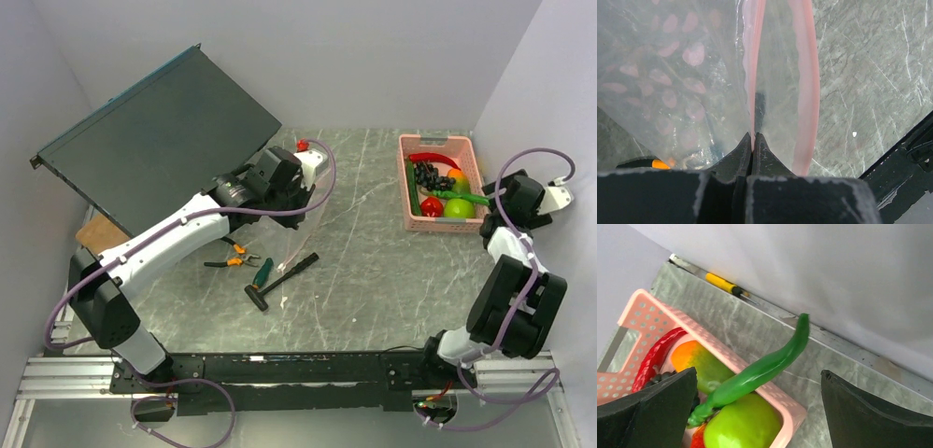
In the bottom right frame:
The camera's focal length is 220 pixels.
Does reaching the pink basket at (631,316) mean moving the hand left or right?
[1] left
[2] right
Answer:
[1]
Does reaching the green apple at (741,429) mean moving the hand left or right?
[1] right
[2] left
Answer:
[2]
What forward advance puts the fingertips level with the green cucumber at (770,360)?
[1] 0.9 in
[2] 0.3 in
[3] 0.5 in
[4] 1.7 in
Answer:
[1]
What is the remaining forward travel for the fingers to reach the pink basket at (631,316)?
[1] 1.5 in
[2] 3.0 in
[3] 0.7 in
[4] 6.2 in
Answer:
[4]
